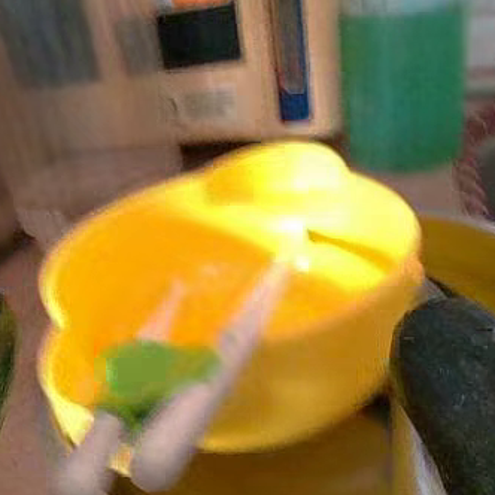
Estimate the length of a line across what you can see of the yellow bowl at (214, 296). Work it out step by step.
True size ≈ 10.2 cm
Edge pixels: (42, 296), (413, 296)
Size in the image = 413 − 42 = 371 px
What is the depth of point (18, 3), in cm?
26.1
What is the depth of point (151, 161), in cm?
30.7
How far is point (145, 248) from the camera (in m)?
0.215
